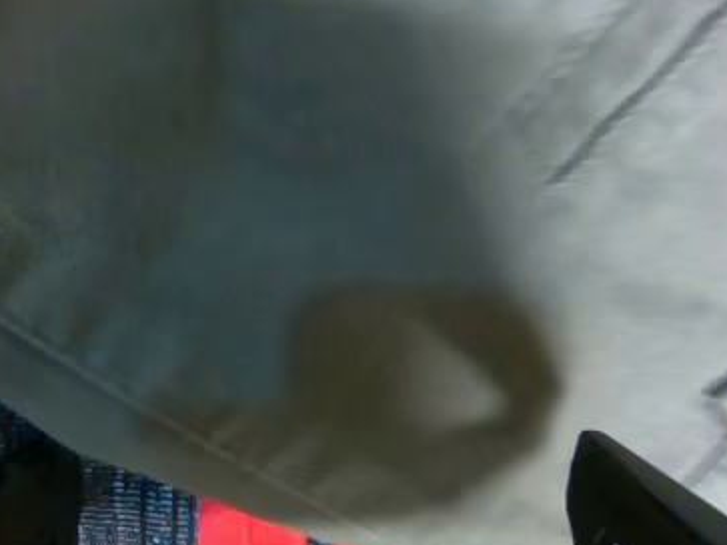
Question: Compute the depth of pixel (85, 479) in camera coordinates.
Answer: 0.094 m.

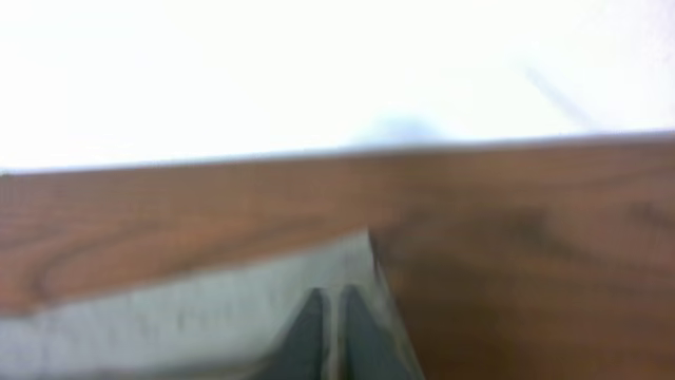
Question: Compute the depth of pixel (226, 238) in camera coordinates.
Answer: 0.242 m.

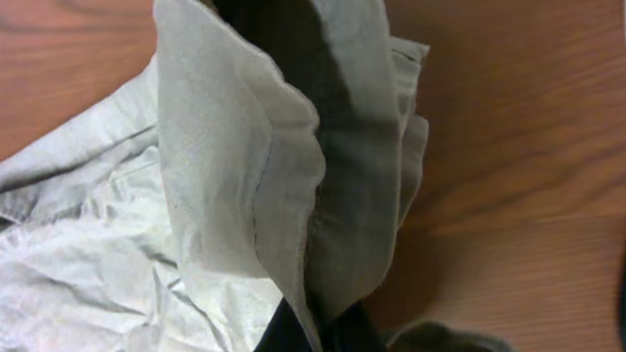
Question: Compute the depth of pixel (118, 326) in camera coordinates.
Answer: 0.270 m.

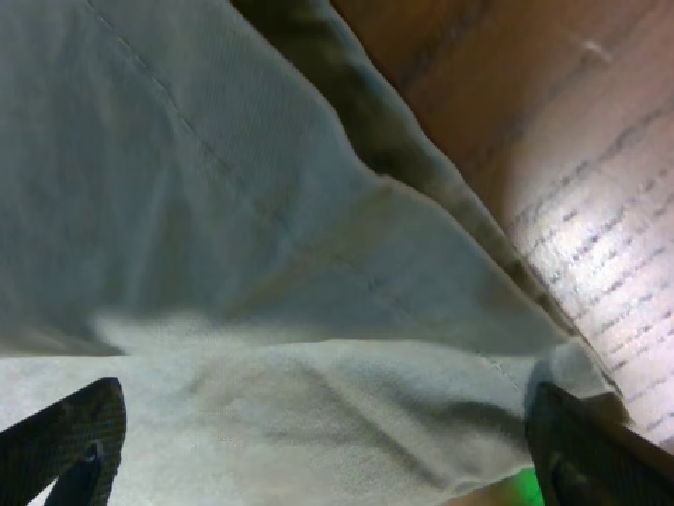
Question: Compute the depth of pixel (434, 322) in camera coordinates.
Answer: 0.102 m.

